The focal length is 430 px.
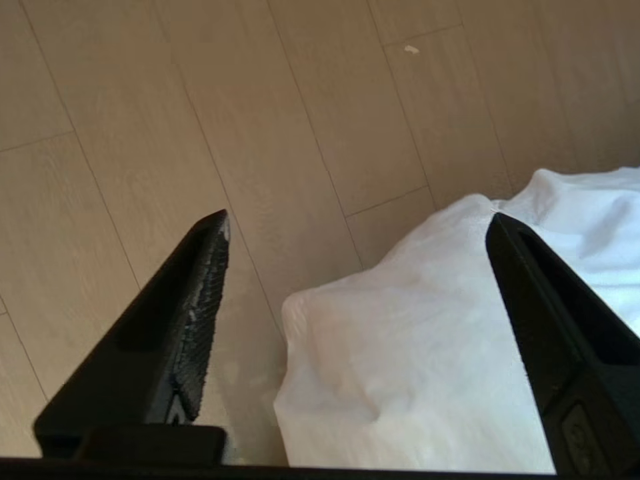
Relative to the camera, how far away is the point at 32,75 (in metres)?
0.72

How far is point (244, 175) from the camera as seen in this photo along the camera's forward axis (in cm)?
80.3

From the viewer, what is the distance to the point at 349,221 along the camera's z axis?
850 millimetres

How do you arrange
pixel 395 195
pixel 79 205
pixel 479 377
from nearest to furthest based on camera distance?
1. pixel 479 377
2. pixel 79 205
3. pixel 395 195

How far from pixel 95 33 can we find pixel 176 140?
221mm

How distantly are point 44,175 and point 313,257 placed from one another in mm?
486

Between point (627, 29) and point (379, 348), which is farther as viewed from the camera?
point (627, 29)

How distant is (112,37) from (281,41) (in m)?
0.29

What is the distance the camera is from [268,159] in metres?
0.81

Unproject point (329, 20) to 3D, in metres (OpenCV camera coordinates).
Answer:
(0.018, -0.424, 0.841)

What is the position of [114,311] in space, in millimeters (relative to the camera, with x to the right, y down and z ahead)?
(-360, 124, 756)

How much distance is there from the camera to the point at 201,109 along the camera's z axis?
78.6cm

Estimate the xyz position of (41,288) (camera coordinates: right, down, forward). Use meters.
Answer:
(-0.471, 0.082, 0.728)

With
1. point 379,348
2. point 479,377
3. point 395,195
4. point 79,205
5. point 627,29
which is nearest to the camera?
point 479,377

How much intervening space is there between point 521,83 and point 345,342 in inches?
31.77

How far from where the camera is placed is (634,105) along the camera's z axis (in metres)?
1.05

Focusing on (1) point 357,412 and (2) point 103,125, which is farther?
(2) point 103,125

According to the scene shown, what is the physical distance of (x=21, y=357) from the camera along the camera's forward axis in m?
0.72

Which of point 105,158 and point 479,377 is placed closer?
point 479,377

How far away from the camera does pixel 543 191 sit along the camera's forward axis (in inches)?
18.32

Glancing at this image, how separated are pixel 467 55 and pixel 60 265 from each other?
89.2cm

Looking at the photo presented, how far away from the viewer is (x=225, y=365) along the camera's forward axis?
79.7 centimetres

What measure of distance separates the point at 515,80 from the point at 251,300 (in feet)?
2.43
